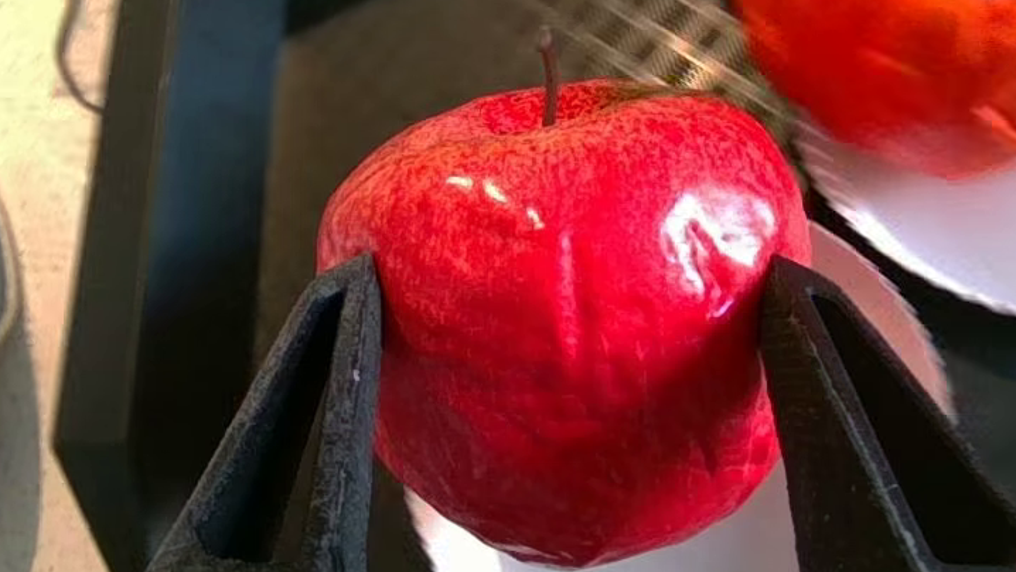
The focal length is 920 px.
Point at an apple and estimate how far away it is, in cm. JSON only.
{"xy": [572, 215], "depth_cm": 9.6}
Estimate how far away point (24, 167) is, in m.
0.301
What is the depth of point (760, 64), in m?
0.166
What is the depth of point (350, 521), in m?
0.077
